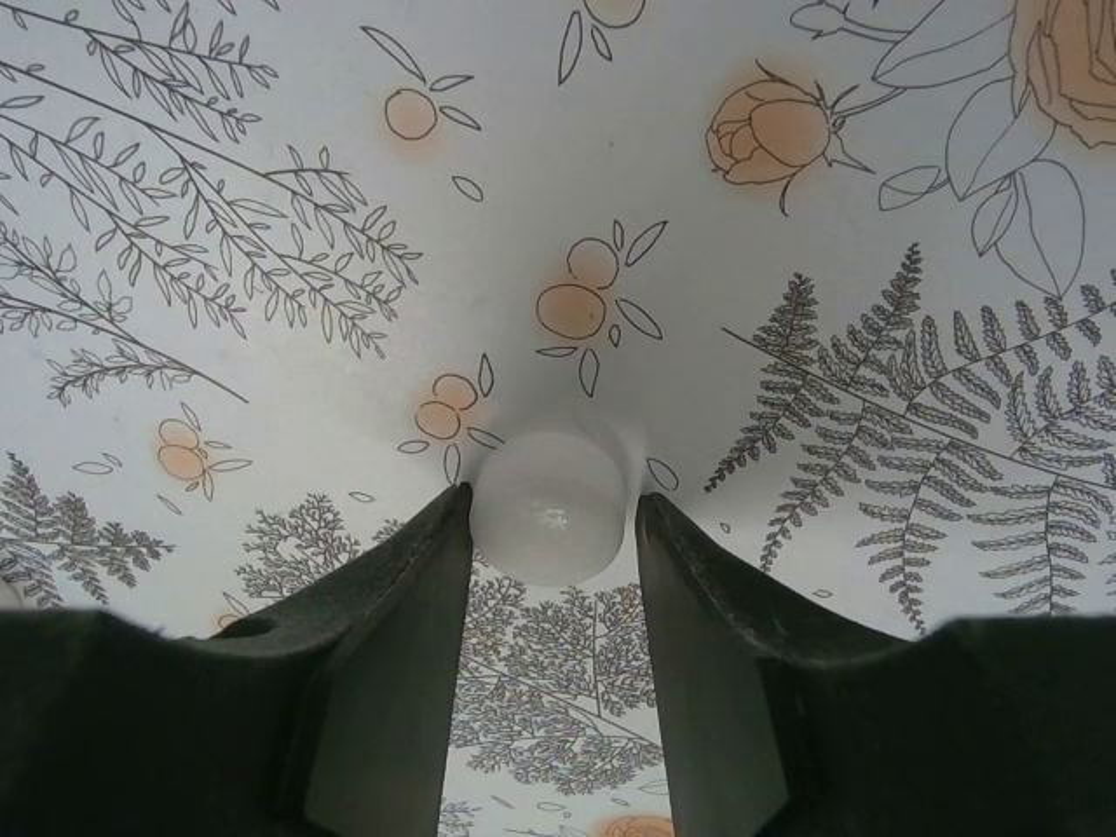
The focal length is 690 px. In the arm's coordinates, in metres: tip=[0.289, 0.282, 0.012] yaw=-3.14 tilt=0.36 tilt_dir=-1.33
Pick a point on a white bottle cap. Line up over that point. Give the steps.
White bottle cap: at (550, 503)
Where the gripper would land: (553, 503)
Gap right in the image ≈ 0.001 m
Gap up in the image ≈ 0.009 m
Image right, in the arm's axes = (cos(yaw), sin(yaw)) = (cos(-3.14), sin(-3.14)) = (-1.000, -0.002)
Image up, in the arm's axes = (-sin(yaw), cos(yaw)) = (0.002, -1.000)
Move = gap right × image right + gap up × image up = 0.001 × (-1.000, -0.002) + 0.009 × (0.002, -1.000) = (-0.001, -0.009) m
Goal = tip + move = (0.289, 0.282) + (-0.001, -0.009) = (0.288, 0.273) m
Length of the move = √((-0.001)² + (-0.009)²) = 0.009 m
Lined up already (within 0.02 m)? 0.009 < 0.02, so yes
